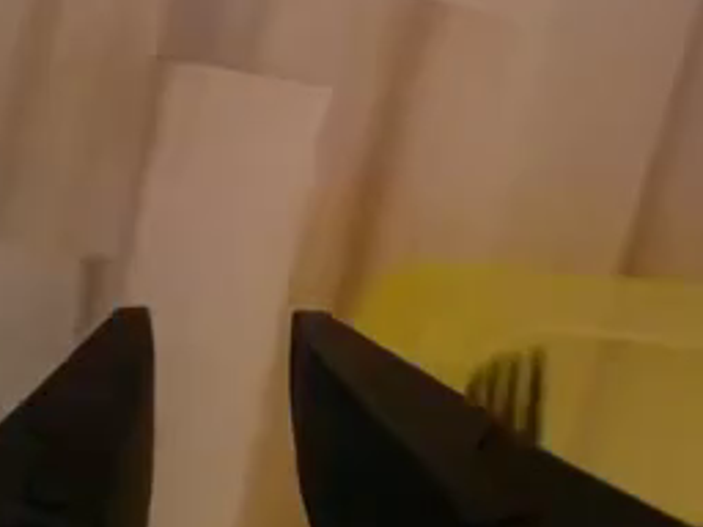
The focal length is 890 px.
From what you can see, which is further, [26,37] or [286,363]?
[286,363]

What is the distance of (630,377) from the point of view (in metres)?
0.28

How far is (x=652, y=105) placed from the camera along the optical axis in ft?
0.83

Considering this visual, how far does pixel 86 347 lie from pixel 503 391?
0.619 feet

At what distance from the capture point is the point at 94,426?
0.07 meters

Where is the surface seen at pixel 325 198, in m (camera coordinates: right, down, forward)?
(-0.007, -0.017, 0.230)

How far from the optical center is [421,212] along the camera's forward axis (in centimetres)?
24.1

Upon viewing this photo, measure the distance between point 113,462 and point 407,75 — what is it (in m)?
0.18

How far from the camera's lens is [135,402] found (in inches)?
3.08

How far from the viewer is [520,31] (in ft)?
0.77

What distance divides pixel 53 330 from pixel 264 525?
0.09 m

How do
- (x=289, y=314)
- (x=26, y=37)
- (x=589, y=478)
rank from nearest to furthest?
(x=589, y=478), (x=26, y=37), (x=289, y=314)

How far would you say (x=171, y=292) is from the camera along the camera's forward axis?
22.4 centimetres

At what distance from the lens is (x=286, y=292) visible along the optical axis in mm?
235

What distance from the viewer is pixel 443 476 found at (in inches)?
2.77

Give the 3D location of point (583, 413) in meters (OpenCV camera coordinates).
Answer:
(0.064, 0.042, 0.278)

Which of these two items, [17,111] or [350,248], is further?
[350,248]

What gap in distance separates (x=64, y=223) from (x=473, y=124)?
0.353ft

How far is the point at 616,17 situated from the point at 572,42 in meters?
0.01

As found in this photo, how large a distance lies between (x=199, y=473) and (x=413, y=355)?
66mm

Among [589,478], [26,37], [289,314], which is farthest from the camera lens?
[289,314]

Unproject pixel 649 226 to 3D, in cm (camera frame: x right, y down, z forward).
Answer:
(8.0, -1.1, 26.6)
